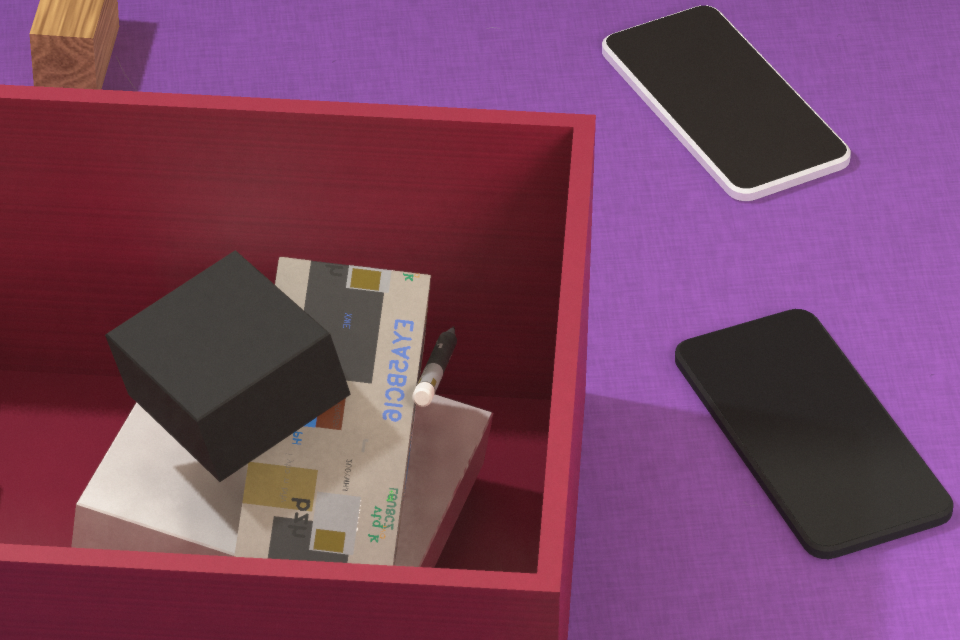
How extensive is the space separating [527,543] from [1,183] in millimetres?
292

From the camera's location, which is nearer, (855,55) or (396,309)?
(396,309)

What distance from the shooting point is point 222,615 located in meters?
1.563

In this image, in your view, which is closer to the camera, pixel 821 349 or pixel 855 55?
pixel 821 349

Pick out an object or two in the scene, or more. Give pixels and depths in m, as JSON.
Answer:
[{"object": "phone", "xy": [813, 434], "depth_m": 1.845}, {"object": "block", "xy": [73, 42], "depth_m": 2.015}]

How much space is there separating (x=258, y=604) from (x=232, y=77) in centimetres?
55.5

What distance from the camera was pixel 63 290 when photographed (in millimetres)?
1844

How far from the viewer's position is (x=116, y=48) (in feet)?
6.804

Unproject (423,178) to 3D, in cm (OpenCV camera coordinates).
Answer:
(-2.6, -6.4, 178.4)

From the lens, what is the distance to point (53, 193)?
1805mm

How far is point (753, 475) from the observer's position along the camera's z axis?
183.3cm

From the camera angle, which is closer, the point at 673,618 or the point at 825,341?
the point at 673,618

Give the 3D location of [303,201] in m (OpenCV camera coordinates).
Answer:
(-0.081, -0.054, 1.798)

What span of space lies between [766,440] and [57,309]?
339 mm

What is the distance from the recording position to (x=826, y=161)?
1.996m

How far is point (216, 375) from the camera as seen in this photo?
1.665 metres

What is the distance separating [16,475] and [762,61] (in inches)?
18.81

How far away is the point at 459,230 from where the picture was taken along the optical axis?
5.914 ft
